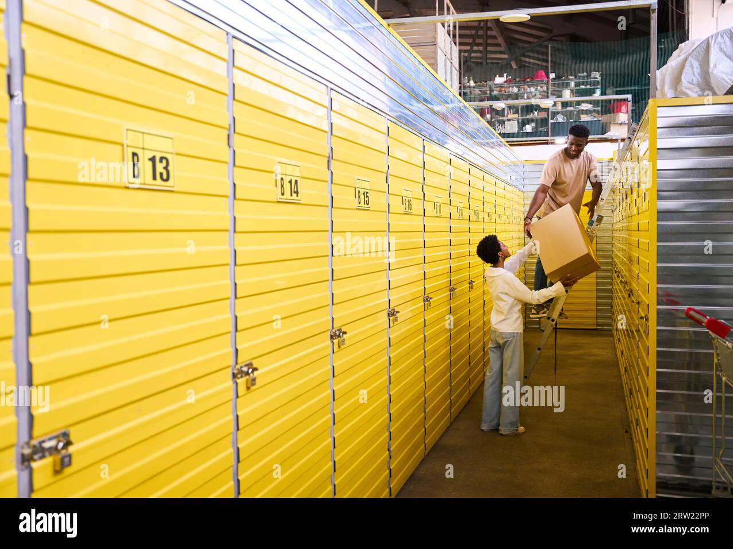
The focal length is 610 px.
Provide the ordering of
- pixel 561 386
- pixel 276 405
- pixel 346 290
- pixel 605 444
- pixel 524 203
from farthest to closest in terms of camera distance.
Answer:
pixel 524 203
pixel 561 386
pixel 605 444
pixel 346 290
pixel 276 405

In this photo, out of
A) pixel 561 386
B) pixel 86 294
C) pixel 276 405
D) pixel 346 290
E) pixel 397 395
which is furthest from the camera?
pixel 561 386

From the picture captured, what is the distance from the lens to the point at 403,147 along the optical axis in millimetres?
4509

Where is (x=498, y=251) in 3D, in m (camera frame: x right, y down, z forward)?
(1.27, -0.22, 5.88)

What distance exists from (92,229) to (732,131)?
353 cm

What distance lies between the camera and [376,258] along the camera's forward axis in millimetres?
3940

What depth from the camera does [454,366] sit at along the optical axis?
20.6ft

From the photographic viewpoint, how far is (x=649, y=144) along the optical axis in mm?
3753

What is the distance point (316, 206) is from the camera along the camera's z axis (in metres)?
3.05

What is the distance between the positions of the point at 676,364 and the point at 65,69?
3556 mm

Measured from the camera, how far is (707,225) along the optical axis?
361cm

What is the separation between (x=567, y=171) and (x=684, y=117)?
2.83 m

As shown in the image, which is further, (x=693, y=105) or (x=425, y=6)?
(x=425, y=6)

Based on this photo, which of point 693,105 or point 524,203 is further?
point 524,203

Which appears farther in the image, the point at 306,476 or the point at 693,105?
the point at 693,105

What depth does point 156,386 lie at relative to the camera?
190 centimetres

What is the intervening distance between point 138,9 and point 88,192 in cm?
61

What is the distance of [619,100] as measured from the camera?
15942 millimetres

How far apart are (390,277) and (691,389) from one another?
1982mm

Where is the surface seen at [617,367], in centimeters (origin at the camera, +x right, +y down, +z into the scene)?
(358, 132, 875)

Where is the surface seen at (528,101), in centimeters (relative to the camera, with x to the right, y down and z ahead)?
(295, -315, 1122)

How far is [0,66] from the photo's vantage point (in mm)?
1379
